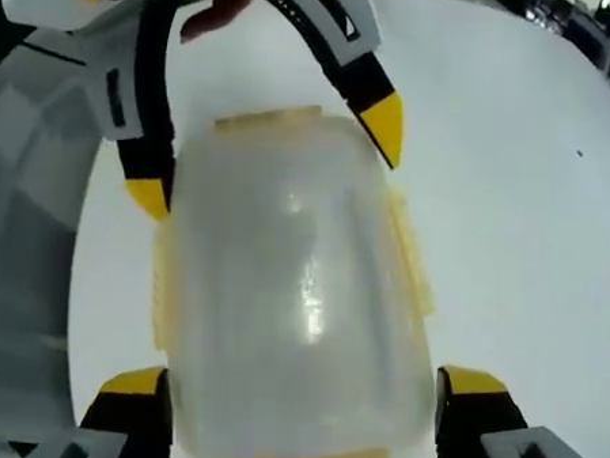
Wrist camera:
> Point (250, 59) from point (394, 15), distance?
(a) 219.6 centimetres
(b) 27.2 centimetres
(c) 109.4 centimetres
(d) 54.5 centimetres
b
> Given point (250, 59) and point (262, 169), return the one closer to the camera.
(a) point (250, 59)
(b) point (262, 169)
b
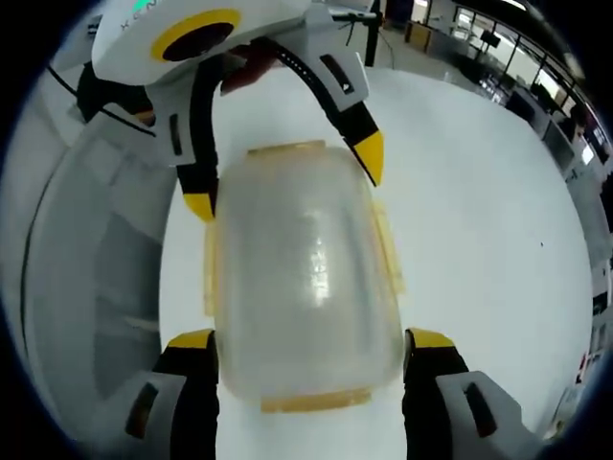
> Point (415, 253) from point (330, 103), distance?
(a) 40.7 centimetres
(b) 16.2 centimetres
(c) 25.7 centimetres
b
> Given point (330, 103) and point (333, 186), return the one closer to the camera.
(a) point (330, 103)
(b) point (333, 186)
a
